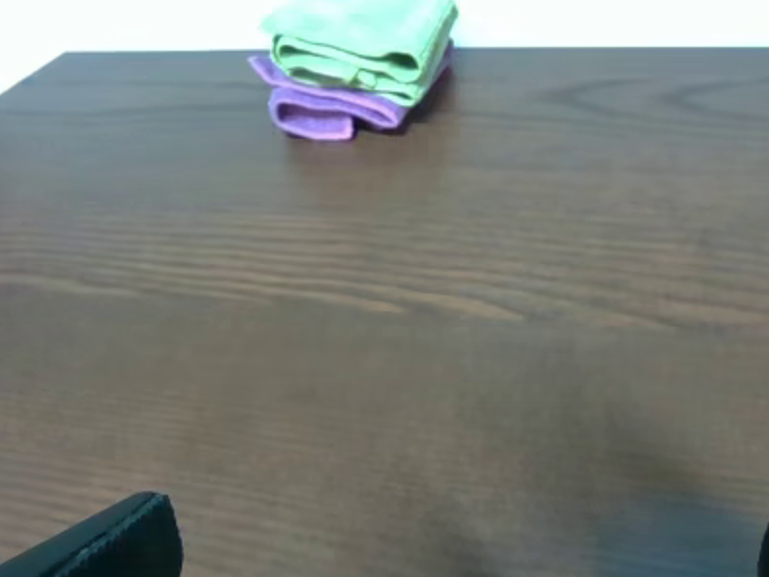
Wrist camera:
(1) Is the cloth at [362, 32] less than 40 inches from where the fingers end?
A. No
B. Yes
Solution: B.
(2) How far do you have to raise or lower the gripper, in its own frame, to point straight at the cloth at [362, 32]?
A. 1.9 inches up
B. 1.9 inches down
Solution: A.
